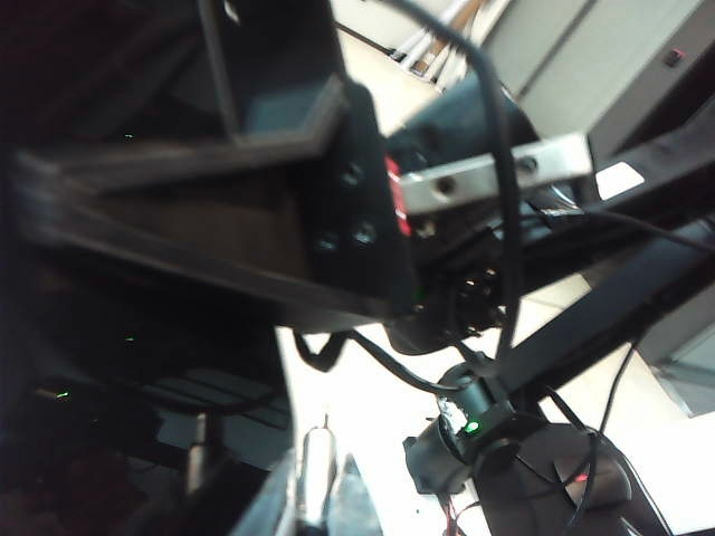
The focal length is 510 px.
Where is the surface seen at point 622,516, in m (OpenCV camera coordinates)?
(0.299, 0.289, 0.595)

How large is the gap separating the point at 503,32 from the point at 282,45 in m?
4.263

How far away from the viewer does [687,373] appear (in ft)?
9.982

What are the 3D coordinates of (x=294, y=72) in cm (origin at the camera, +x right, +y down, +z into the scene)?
(-2.1, -5.8, 14.9)

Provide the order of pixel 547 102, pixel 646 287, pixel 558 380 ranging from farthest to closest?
pixel 547 102, pixel 558 380, pixel 646 287

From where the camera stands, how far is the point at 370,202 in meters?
0.120

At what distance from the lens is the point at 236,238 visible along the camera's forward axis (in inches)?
3.68

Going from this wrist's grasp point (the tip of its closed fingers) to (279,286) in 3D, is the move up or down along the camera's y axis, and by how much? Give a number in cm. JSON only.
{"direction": "up", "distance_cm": 3.5}

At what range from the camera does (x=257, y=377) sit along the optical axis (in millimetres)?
116

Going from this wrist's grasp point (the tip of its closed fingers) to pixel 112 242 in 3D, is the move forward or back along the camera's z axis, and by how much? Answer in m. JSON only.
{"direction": "back", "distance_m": 0.031}

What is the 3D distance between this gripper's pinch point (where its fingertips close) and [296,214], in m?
0.056

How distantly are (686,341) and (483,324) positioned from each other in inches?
126.82

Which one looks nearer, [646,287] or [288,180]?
[288,180]

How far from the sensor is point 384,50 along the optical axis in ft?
13.149

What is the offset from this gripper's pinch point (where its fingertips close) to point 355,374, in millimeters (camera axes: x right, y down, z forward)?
(-3, 77, 457)

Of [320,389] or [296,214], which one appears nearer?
[296,214]

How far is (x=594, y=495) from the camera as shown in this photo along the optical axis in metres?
0.568

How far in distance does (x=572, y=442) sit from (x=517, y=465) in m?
0.128

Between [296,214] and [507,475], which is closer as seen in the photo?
[296,214]

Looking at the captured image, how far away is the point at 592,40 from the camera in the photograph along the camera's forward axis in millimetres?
3399

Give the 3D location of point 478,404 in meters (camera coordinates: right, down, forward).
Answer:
(0.088, 0.107, 0.402)

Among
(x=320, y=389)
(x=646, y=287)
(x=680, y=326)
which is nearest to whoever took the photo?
(x=646, y=287)

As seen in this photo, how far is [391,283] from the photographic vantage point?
0.121 metres

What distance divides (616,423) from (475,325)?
239.8 centimetres

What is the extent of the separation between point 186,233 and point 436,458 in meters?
0.432

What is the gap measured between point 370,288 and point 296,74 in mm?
71

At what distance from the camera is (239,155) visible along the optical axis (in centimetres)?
9.3
